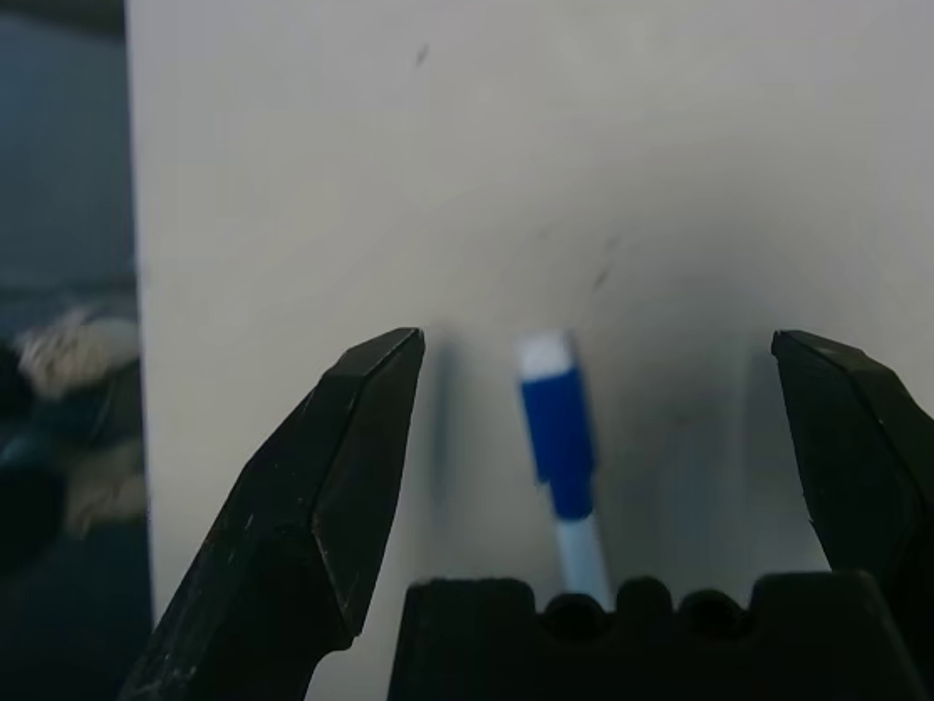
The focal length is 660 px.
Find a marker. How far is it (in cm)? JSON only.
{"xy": [554, 391], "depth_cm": 14.2}
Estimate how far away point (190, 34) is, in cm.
12.6
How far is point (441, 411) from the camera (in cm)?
14.2
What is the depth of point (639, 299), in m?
0.140
